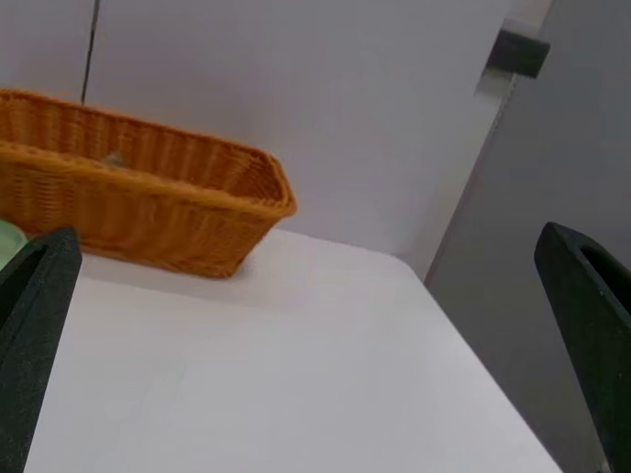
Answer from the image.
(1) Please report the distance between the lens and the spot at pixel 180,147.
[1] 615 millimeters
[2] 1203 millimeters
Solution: 1
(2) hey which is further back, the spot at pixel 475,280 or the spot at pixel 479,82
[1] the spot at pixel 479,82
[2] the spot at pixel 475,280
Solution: 2
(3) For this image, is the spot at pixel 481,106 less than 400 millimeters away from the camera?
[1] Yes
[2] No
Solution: 2
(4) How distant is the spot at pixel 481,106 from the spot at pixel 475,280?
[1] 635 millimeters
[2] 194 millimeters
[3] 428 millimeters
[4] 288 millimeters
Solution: 4
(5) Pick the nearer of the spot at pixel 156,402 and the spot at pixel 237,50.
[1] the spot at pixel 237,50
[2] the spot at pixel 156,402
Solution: 2
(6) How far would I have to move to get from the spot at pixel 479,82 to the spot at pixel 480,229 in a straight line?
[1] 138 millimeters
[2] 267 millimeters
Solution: 2
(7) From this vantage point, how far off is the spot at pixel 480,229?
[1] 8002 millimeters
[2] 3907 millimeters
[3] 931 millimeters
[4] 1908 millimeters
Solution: 3
